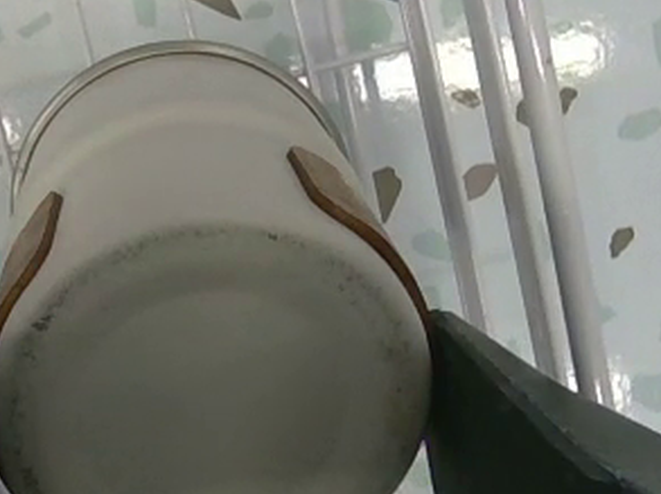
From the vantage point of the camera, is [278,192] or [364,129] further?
[364,129]

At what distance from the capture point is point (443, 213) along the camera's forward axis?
27.6 centimetres

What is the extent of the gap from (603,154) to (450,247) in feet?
0.178

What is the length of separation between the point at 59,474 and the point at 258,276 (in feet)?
0.136

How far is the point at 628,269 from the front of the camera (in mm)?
287

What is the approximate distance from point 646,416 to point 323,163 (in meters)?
0.198

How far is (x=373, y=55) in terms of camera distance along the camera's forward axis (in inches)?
10.52

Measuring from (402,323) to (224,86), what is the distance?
6.0cm

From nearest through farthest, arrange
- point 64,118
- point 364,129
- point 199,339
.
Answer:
1. point 199,339
2. point 64,118
3. point 364,129

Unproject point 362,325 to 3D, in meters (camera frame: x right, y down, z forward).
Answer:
(0.004, 0.011, 0.123)

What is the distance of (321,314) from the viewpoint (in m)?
0.121

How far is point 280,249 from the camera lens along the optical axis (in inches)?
4.60

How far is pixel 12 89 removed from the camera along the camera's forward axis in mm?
259

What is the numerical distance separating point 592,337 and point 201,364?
61 mm

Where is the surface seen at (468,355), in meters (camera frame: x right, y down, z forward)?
(0.019, 0.015, 0.126)

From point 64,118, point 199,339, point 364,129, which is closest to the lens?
point 199,339

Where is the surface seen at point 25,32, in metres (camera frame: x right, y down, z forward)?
(-0.091, -0.065, 0.257)

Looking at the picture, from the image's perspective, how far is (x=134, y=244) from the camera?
11.3 cm

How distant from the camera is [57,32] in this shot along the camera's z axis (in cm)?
25.8

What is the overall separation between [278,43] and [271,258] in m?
0.160

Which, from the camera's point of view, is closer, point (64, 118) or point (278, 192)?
point (278, 192)

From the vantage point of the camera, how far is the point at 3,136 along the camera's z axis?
260mm
